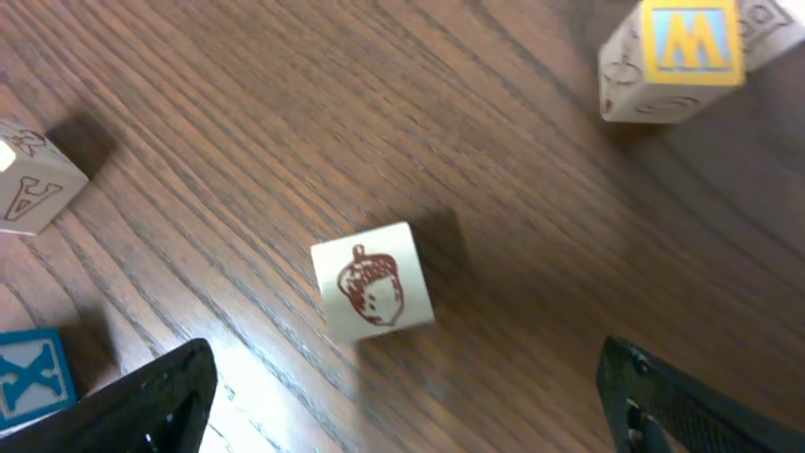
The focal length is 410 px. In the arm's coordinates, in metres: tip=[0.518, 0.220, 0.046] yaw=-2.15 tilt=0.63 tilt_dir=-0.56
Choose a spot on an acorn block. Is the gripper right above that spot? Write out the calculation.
Acorn block: pixel (375, 282)
Spot straight below the gripper: (400, 351)
Offset right in the image ≈ -0.008 m
Offset up in the image ≈ 0.023 m
Image right, in the arm's axes = (cos(yaw), sin(yaw)) = (cos(-2.15), sin(-2.15)) = (-0.547, -0.837)
Image up, in the arm's axes = (-sin(yaw), cos(yaw)) = (0.837, -0.547)
Move = offset right × image right + offset up × image up = -0.008 × (-0.547, -0.837) + 0.023 × (0.837, -0.547) = (0.024, -0.006) m
New position = tip + move = (0.518, 0.220) + (0.024, -0.006) = (0.542, 0.214) m
Distance to move = √(0.024² + (-0.006)²) = 0.025 m
Lined up (within 0.02 m)? 0.025 ≥ 0.02, so no
